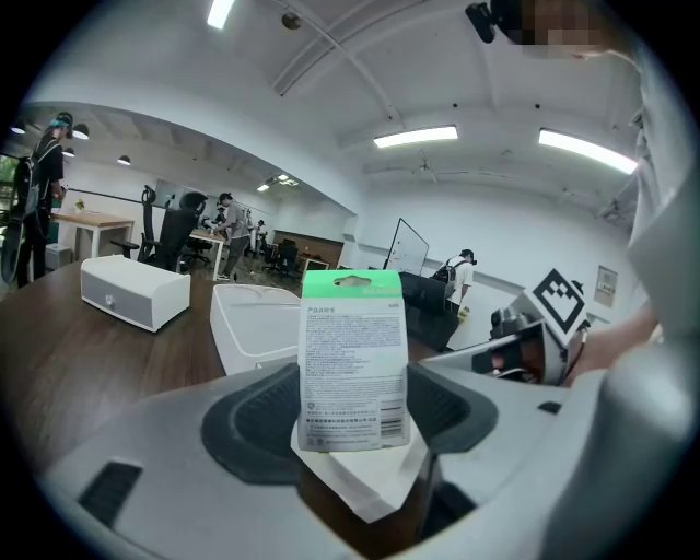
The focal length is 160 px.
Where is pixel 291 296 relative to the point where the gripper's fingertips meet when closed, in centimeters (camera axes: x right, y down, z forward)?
(-16.8, -1.1, 31.3)

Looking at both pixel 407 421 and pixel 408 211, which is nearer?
pixel 407 421

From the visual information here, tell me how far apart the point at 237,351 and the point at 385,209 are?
384.6 cm

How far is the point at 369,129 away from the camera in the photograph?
2.36 metres

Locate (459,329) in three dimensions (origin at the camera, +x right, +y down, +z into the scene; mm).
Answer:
(1777, 806, 2378)

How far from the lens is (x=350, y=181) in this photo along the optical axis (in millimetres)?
3384

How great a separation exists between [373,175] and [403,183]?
0.74m

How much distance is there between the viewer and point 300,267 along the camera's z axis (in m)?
4.45

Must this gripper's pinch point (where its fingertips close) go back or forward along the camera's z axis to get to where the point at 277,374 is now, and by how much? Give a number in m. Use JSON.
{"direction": "back", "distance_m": 0.041}

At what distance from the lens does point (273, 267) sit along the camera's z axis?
4.18m

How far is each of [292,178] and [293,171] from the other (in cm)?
17.7

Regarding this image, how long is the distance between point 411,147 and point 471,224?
172.3 cm

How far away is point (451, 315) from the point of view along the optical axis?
2.338 ft

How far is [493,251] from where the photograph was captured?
2.14 m

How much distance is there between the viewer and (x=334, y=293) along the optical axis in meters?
0.10

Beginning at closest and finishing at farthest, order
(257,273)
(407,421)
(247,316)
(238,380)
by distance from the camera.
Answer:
(238,380), (407,421), (247,316), (257,273)

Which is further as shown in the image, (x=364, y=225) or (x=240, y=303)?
(x=364, y=225)

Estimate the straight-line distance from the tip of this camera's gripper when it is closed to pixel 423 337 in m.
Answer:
0.70

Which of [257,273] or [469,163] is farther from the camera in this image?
[257,273]

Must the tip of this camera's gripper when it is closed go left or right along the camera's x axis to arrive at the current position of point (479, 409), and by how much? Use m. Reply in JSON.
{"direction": "right", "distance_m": 0.033}

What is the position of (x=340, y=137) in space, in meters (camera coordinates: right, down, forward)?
(-0.231, -2.994, 2.791)

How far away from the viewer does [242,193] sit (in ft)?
12.93

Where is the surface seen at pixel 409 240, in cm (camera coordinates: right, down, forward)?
(85.3, -60.4, 232.4)

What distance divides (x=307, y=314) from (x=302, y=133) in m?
3.58

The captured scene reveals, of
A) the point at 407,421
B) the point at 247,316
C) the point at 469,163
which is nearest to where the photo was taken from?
the point at 407,421

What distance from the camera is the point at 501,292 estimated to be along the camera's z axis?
6.692 ft

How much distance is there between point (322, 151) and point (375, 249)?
7.576 feet
